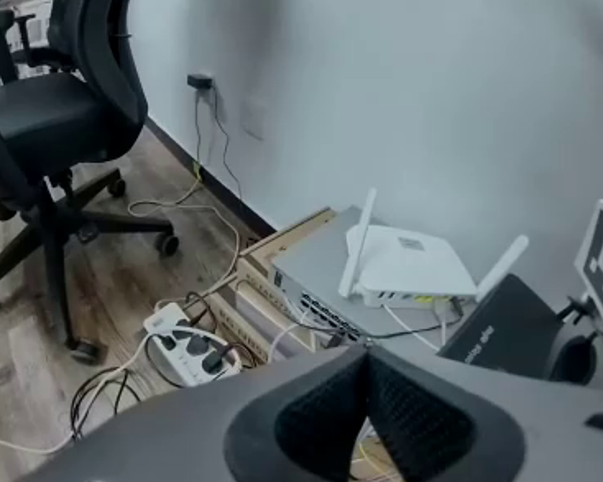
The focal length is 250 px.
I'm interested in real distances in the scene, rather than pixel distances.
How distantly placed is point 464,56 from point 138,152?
1.40 metres

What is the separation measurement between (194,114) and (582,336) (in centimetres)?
112.5

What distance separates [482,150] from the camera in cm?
30.2

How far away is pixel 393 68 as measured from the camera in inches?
13.48

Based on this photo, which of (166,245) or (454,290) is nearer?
(454,290)

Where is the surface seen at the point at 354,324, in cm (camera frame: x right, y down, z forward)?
(5.6, 9.6, 27.1)

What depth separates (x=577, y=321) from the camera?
12.5cm

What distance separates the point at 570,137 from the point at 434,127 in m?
0.21

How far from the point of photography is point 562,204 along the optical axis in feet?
0.79

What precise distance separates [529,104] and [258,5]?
0.63m

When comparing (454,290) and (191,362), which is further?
(191,362)

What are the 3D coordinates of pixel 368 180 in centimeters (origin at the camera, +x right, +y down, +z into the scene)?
(13.3, -12.4, 47.8)

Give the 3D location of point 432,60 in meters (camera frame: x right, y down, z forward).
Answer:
(0.190, -0.285, 0.292)

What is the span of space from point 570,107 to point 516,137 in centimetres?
9.2

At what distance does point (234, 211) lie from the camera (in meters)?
0.93

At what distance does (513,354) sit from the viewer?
19.6 centimetres

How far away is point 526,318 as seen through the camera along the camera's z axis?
238 millimetres

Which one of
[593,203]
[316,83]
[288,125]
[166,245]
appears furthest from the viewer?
[166,245]

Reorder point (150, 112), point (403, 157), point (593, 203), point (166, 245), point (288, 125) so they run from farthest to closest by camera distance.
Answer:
point (150, 112) > point (166, 245) > point (288, 125) > point (403, 157) > point (593, 203)

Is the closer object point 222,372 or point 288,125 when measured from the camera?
point 222,372

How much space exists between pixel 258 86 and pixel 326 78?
22.2cm

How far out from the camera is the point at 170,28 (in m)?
0.79

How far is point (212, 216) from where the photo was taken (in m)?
0.92
